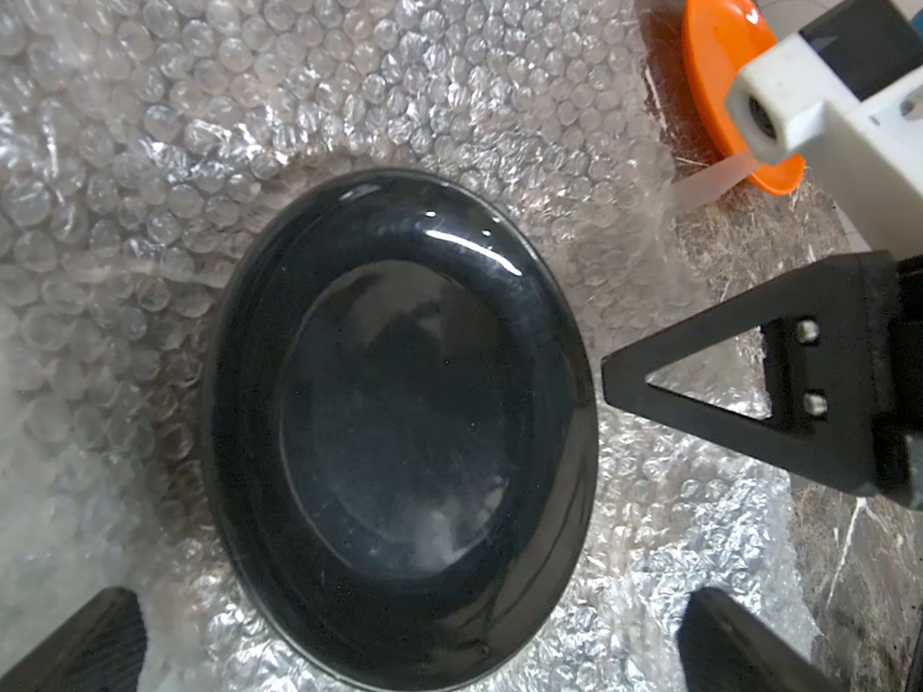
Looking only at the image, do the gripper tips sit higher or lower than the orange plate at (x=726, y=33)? lower
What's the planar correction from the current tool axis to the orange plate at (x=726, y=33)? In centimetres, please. right by 22.4 cm; up by 7.7 cm
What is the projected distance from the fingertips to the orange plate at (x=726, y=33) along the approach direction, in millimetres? 362 mm
